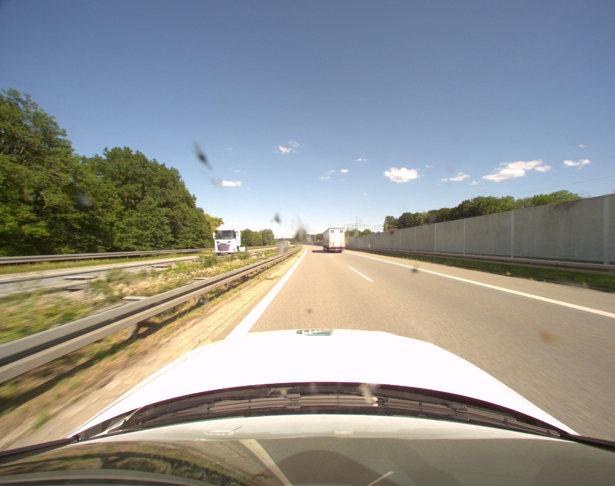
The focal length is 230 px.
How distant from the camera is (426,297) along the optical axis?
6.43m

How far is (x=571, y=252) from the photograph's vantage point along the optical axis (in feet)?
32.1

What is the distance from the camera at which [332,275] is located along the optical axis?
11228 millimetres

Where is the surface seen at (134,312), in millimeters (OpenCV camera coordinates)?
(-2394, 941, 3116)

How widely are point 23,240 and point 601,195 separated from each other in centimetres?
5878

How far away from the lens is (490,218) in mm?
14323

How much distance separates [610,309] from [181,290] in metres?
8.93

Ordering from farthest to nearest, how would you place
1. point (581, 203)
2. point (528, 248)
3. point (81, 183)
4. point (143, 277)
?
point (81, 183) > point (528, 248) > point (581, 203) > point (143, 277)

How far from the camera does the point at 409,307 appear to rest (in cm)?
545

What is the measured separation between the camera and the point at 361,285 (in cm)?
837

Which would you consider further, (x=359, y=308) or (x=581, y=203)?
(x=581, y=203)

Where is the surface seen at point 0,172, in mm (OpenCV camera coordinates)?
(-34216, -7526, 25295)

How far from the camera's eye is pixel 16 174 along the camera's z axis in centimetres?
3301

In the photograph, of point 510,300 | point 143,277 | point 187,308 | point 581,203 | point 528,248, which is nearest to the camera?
point 143,277

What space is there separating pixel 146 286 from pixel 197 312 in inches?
50.6

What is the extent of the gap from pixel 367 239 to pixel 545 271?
35335mm

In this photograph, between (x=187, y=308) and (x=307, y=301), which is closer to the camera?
(x=187, y=308)

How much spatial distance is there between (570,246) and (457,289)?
697 cm

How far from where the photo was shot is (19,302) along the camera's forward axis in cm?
257

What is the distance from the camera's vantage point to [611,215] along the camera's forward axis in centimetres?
852

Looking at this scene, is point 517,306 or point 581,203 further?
point 581,203

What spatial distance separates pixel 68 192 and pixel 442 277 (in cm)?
5233

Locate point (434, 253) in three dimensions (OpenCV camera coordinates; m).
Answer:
(11.15, 1.01, 20.88)
